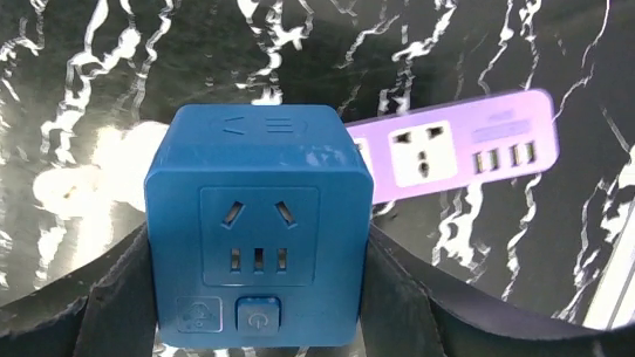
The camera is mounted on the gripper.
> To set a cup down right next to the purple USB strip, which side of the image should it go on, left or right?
right
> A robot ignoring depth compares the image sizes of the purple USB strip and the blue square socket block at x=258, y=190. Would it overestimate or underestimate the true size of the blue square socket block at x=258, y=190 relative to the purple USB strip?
overestimate
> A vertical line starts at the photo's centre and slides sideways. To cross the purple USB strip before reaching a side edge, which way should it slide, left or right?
right
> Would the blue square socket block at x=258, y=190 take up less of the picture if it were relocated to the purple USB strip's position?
yes
